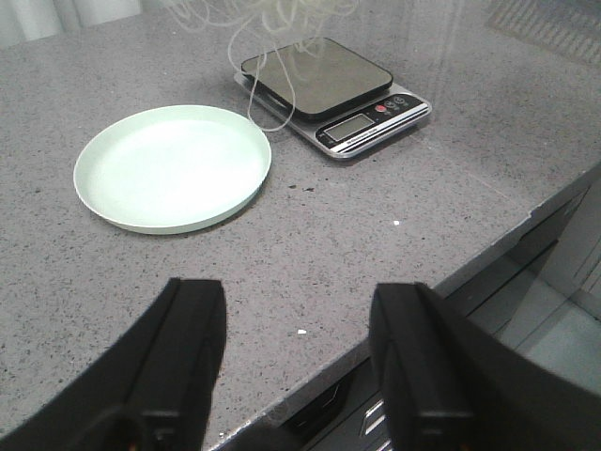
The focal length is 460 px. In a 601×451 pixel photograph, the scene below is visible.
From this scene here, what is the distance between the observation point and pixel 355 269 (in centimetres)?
37.3

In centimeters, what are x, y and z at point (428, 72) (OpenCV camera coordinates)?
(16.8, -17.4, 61.1)

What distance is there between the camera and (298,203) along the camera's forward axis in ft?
1.40

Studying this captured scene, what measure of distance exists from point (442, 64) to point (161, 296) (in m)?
0.61

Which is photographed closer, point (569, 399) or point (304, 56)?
point (569, 399)

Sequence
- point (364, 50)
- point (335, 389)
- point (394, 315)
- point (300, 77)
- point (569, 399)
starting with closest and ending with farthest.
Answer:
1. point (569, 399)
2. point (394, 315)
3. point (335, 389)
4. point (300, 77)
5. point (364, 50)

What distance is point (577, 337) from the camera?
1.25m

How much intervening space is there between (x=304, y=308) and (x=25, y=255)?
235mm

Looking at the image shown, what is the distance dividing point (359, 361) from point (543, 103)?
1.320ft

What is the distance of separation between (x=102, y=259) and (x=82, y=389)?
1.083ft

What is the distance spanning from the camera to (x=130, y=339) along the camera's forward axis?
8.7 centimetres

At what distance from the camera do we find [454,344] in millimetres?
85

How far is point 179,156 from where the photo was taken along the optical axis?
0.47 metres

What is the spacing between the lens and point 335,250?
1.270ft

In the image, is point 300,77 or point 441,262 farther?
point 300,77

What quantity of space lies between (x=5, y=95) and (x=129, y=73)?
146 mm

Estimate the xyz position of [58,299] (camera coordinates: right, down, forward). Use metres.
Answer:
(-0.184, 0.072, 0.351)

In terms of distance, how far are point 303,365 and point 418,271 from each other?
12.2cm

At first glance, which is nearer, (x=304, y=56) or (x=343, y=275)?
(x=343, y=275)

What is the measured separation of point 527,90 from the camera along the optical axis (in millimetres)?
577

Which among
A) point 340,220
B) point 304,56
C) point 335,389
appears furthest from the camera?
point 304,56

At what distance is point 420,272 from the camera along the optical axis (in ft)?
1.22

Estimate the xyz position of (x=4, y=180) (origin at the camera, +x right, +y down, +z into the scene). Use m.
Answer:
(-0.287, -0.023, 0.448)
